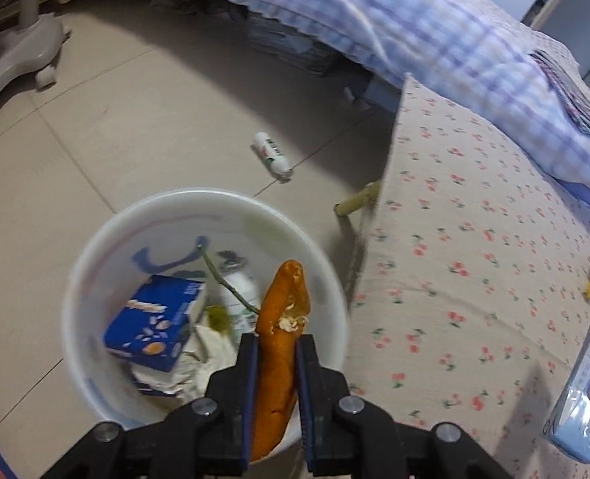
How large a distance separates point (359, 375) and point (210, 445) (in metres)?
0.149

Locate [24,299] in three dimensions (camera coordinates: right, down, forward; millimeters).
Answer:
(-455, 91, 391)

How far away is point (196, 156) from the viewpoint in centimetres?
61.4

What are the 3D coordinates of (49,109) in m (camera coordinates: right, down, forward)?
(-0.598, -0.342, 0.575)

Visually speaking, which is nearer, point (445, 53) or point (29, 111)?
point (445, 53)

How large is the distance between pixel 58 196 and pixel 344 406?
25.15 inches

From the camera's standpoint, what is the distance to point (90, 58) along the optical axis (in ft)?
2.264

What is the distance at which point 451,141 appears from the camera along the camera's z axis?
1.098 feet

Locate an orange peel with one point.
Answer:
(279, 349)

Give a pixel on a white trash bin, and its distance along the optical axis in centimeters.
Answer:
[92,260], 17.5 centimeters

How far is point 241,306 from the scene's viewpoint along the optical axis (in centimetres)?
26.9

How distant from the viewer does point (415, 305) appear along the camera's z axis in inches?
8.69

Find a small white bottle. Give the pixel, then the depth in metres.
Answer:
(271,154), 0.654 metres

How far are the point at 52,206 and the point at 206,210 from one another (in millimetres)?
464

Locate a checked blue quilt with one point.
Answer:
(420, 26)

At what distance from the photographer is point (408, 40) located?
438mm

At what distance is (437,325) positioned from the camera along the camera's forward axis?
8.50 inches

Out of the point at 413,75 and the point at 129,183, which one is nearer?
the point at 413,75

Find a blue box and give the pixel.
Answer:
[157, 323]

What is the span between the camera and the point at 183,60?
758mm

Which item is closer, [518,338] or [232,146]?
[518,338]

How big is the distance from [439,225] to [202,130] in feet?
1.817
